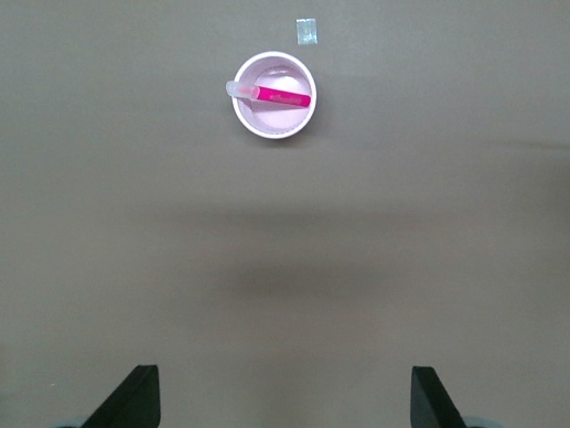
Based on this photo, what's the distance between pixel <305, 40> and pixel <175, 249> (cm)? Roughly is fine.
~33 cm
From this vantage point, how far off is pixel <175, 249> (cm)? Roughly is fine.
~60 cm
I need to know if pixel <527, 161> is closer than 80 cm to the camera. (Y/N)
Y
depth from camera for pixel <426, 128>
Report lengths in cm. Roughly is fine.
~55 cm
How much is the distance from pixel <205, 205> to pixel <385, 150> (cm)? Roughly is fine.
~25 cm
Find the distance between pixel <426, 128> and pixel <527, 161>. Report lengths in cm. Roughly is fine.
~15 cm
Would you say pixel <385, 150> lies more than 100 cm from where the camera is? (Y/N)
N
